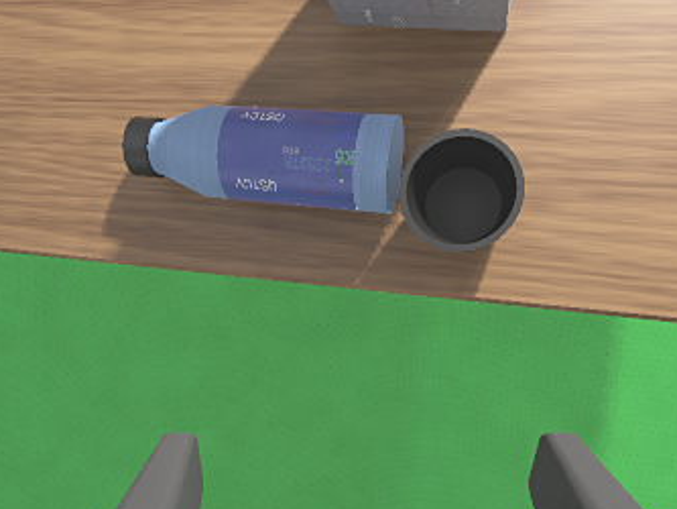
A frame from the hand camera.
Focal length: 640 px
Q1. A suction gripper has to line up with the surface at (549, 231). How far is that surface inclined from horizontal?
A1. 0 degrees

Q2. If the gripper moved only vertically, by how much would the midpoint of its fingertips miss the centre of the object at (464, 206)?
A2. 3.1 inches

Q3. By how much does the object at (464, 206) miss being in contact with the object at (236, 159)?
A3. 0.3 inches

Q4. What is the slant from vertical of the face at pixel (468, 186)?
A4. 90 degrees

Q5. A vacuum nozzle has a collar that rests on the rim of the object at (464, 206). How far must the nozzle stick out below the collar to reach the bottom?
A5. 1.5 inches

